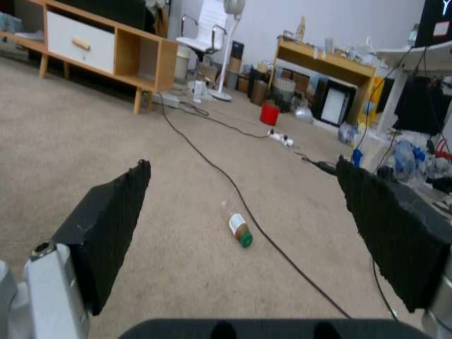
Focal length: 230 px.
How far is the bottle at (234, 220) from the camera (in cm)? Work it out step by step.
Actual span ~ 16.5 cm
Edge pixels: (223, 201), (249, 245)
Span in pixels = sqrt((249 - 223)**2 + (245 - 201)**2) = 51 px
Distance = focal length * actual span / span in pixels = 230 * 16.5 / 51 = 74.4 cm
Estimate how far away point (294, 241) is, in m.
0.809
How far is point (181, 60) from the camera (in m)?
2.686
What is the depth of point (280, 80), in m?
3.243
